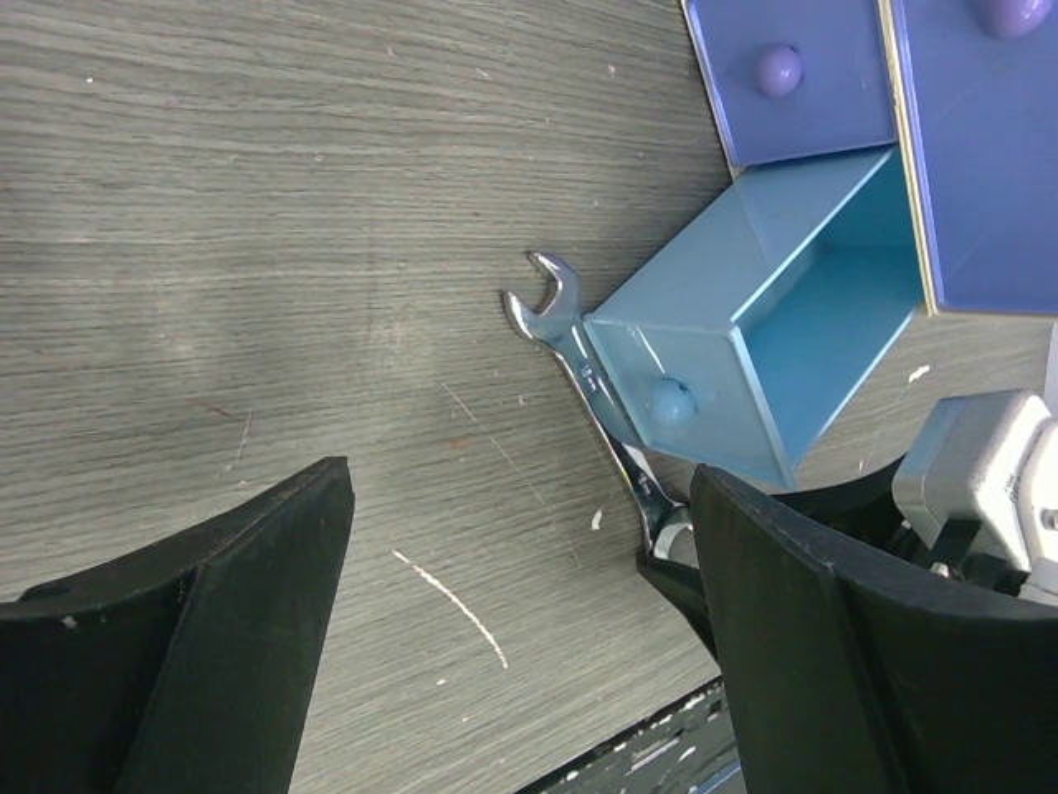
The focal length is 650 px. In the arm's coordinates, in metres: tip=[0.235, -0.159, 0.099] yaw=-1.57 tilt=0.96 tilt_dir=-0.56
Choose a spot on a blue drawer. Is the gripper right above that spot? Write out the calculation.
Blue drawer: at (754, 45)
Going straight down, the gripper lands at: (367, 424)
Gap right in the picture ~ 0.151 m
Gap up in the picture ~ 0.148 m
Picture right, in the arm's axes = (cos(yaw), sin(yaw)) = (cos(-1.57), sin(-1.57)) = (0.001, -1.000)
Picture up, in the arm's axes = (-sin(yaw), cos(yaw)) = (1.000, 0.001)
Move = gap right * picture right + gap up * picture up = 0.151 * (0.001, -1.000) + 0.148 * (1.000, 0.001) = (0.148, -0.151) m
Target = tip + move = (0.235, -0.159) + (0.148, -0.151) = (0.383, -0.310) m
Length of the move = sqrt(0.148**2 + (-0.151)**2) = 0.211 m
Lined up (within 0.02 m)? 0.211 >= 0.02, so no
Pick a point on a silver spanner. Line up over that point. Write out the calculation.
Silver spanner: at (552, 326)
Going straight down, the gripper lands at: (367, 424)
Gap right in the picture ~ 0.077 m
Gap up in the picture ~ 0.033 m
Picture right, in the arm's axes = (cos(yaw), sin(yaw)) = (cos(-1.57), sin(-1.57)) = (0.001, -1.000)
Picture up, in the arm's axes = (-sin(yaw), cos(yaw)) = (1.000, 0.001)
Move = gap right * picture right + gap up * picture up = 0.077 * (0.001, -1.000) + 0.033 * (1.000, 0.001) = (0.033, -0.077) m
Target = tip + move = (0.235, -0.159) + (0.033, -0.077) = (0.268, -0.236) m
Length of the move = sqrt(0.033**2 + (-0.077)**2) = 0.084 m
Lined up to begin with (within 0.02 m)? 0.084 >= 0.02, so no
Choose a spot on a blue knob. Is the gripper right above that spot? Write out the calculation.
Blue knob: at (670, 404)
Going straight down, the gripper lands at: (367, 424)
Gap right in the picture ~ 0.103 m
Gap up in the picture ~ 0.005 m
Picture right, in the arm's axes = (cos(yaw), sin(yaw)) = (cos(-1.57), sin(-1.57)) = (0.001, -1.000)
Picture up, in the arm's axes = (-sin(yaw), cos(yaw)) = (1.000, 0.001)
Move = gap right * picture right + gap up * picture up = 0.103 * (0.001, -1.000) + 0.005 * (1.000, 0.001) = (0.005, -0.103) m
Target = tip + move = (0.235, -0.159) + (0.005, -0.103) = (0.240, -0.262) m
Length of the move = sqrt(0.005**2 + (-0.103)**2) = 0.103 m
Lined up (within 0.02 m)? 0.103 >= 0.02, so no
